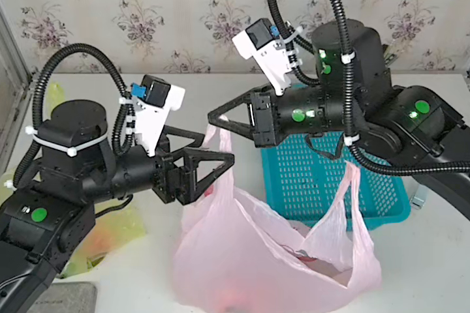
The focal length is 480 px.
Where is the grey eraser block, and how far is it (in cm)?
(70, 303), 82.0 cm
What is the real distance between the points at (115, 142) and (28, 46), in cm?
77.8
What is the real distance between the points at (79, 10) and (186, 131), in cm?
60.1
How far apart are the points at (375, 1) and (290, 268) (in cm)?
71.9
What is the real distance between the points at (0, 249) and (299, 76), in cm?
36.9
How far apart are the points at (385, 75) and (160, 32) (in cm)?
76.1
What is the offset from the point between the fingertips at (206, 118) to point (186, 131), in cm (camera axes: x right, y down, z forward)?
-3.0, 1.8, 3.7
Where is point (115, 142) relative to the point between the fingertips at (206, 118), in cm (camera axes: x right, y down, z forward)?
-9.8, 2.8, -7.6
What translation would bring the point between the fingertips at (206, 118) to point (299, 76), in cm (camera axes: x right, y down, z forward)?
11.5, -5.0, -4.4
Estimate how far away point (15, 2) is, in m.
1.091
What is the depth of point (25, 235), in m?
0.476
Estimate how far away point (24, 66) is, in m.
1.210
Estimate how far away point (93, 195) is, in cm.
54.5
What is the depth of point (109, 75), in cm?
55.2
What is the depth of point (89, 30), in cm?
115.0
